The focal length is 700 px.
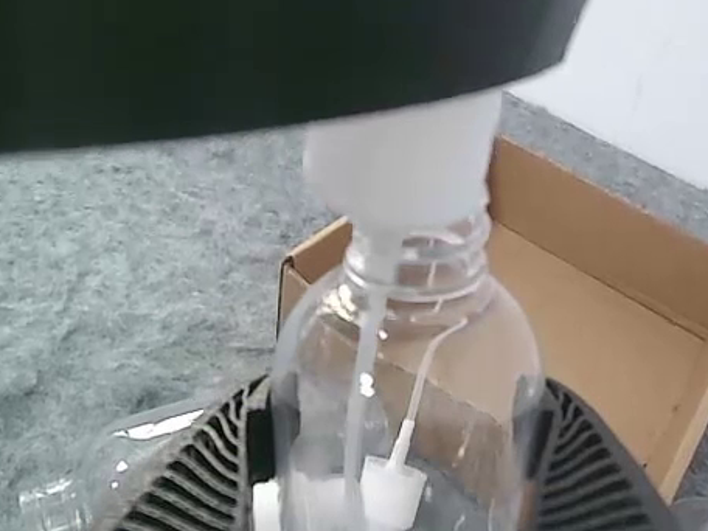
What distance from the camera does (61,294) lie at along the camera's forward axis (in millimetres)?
303

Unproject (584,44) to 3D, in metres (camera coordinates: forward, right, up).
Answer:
(0.458, 0.155, 0.149)

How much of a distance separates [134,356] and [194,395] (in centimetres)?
3.1

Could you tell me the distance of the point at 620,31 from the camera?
0.440m

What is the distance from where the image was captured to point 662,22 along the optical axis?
0.420 metres

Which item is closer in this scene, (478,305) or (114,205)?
(478,305)

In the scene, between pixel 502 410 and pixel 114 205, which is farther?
pixel 114 205

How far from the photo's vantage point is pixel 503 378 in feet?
0.365

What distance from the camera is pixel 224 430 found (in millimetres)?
115

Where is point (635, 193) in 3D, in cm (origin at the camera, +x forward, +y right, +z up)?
(43.2, 17.9, 4.6)

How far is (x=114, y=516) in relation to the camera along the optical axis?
0.315ft

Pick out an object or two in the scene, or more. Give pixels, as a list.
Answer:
- clear bottle [418,326]

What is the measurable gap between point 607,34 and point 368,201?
1.366 feet

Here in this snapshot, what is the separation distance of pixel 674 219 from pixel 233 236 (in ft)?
0.866

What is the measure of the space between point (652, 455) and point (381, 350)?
0.211 m

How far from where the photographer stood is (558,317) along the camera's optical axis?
33.2cm

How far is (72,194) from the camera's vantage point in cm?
35.2

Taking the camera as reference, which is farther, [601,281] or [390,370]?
[601,281]
